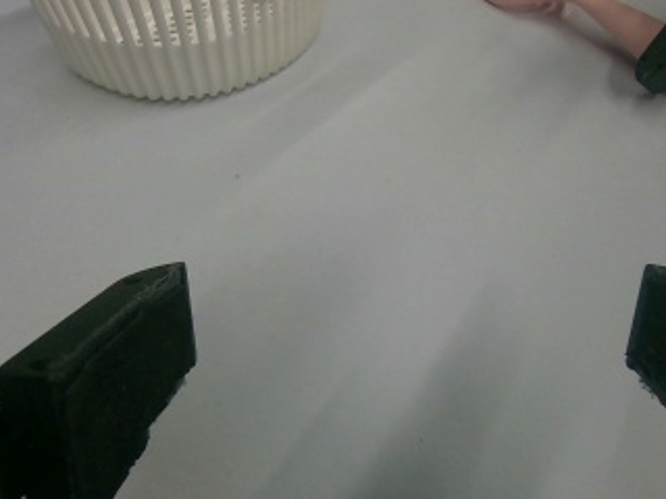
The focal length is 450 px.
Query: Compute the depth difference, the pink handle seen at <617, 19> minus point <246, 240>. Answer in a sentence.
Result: Relative to the camera, the pink handle seen at <617, 19> is deeper than point <246, 240> by 9 centimeters.
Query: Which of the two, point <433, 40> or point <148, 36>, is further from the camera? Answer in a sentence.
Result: Comparing point <433, 40> with point <148, 36>, the object at greater depth is point <433, 40>.
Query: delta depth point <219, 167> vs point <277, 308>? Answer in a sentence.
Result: Along the optical axis, point <219, 167> is offset behind point <277, 308> by 4 centimeters.
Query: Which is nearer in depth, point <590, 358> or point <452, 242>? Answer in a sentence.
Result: Depth-wise, of point <590, 358> and point <452, 242>, the nearer is point <590, 358>.
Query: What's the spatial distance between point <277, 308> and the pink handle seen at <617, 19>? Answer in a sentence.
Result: Going straight from point <277, 308> to the pink handle seen at <617, 19> covers 28 centimeters.
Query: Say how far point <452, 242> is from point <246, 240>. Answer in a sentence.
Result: The actual distance between point <452, 242> and point <246, 240> is close to 8 centimeters.
